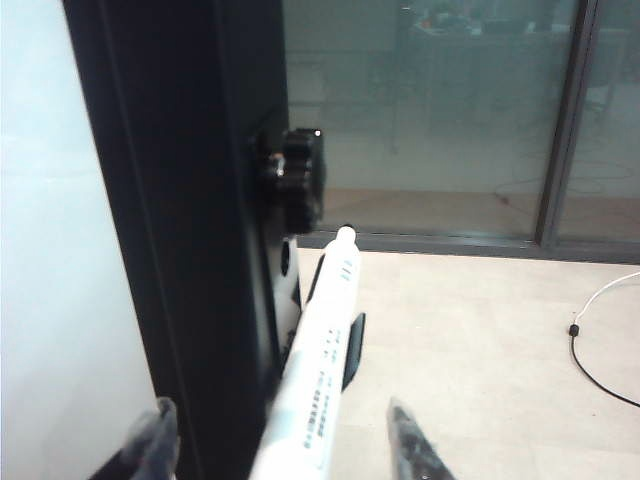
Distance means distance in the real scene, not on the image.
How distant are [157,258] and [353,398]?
120.3cm

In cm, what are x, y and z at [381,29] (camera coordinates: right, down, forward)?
(19.1, -71.6, 156.4)

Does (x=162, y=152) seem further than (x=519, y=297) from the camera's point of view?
No

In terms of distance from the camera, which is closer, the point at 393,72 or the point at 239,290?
the point at 239,290

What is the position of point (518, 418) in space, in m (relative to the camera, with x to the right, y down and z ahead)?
(0.485, 0.453, 1.150)

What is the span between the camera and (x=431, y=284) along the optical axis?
1717 millimetres

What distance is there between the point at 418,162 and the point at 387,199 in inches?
7.65

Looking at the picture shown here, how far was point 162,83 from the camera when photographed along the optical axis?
7.8 cm

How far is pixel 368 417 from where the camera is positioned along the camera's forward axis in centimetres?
115.9

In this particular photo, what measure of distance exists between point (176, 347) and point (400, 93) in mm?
1669

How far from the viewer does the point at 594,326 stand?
1480 millimetres

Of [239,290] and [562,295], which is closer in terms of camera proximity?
[239,290]

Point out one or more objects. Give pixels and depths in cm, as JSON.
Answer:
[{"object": "pen", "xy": [318, 371], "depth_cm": 10.7}]

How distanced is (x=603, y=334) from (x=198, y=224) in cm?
165.5

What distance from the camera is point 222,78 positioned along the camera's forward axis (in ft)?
0.246

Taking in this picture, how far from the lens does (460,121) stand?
1.671 meters

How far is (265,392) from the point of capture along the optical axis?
0.348ft

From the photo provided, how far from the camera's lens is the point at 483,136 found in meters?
1.686
